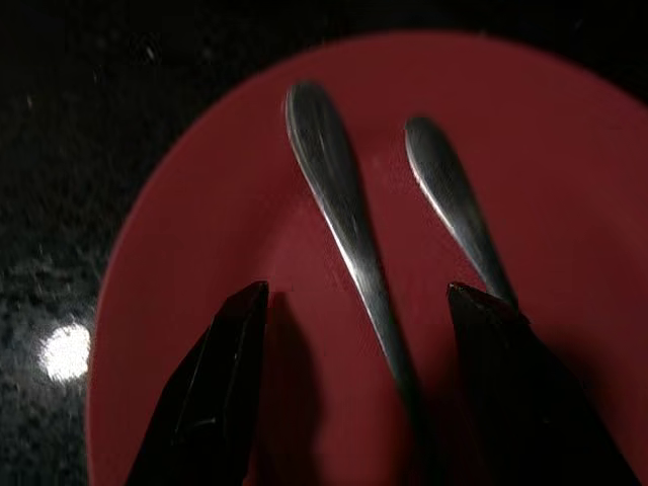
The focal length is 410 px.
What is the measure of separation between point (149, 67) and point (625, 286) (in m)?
0.174

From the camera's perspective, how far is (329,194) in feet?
0.399

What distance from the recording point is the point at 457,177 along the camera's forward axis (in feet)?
0.418

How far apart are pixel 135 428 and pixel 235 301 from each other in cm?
3.6

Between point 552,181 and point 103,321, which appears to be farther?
point 552,181

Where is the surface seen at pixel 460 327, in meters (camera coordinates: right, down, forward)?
(0.036, 0.025, 0.109)

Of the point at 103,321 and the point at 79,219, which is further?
the point at 79,219

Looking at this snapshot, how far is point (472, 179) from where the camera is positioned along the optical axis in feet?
0.421

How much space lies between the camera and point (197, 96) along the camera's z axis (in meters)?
0.143

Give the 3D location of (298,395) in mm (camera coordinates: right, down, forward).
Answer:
(-7, 42, 106)

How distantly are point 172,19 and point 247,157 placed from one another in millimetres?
77

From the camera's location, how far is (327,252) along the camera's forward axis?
0.121 metres

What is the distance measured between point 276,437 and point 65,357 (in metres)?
0.063

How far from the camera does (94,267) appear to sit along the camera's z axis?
120 millimetres

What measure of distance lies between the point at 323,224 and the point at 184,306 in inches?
1.80

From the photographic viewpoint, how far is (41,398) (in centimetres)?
10.6

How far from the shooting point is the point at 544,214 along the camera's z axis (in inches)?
5.05

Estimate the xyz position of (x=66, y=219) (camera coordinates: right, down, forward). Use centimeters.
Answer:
(-8.0, -0.5, 12.5)

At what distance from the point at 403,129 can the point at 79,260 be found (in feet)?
0.352

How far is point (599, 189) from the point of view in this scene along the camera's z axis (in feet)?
0.421
